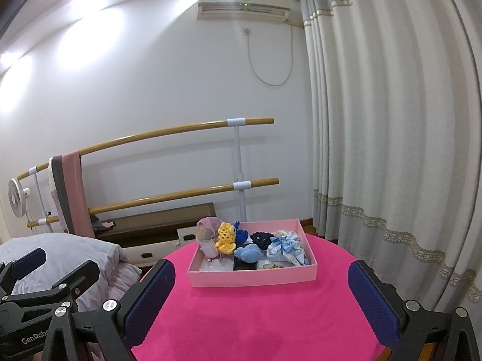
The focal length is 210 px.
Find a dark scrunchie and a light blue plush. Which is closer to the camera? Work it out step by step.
Dark scrunchie: pixel (261, 239), depth ≈ 53.8 cm
Light blue plush: pixel (248, 254), depth ≈ 45.3 cm
Comparison: 45.3 < 53.8
Answer: light blue plush
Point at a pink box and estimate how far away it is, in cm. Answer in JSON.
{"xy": [253, 278], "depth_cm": 42.5}
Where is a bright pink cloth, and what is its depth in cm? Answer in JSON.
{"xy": [259, 338], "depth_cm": 30.2}
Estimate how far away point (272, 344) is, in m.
0.29
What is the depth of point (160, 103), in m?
1.40
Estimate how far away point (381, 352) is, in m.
0.24
